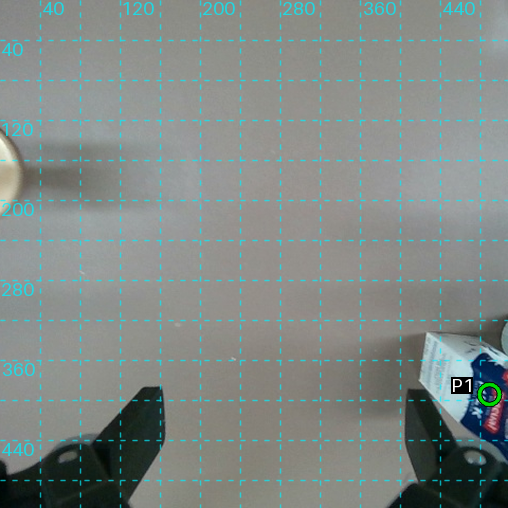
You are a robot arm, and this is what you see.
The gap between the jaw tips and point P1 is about 322 millimeters.
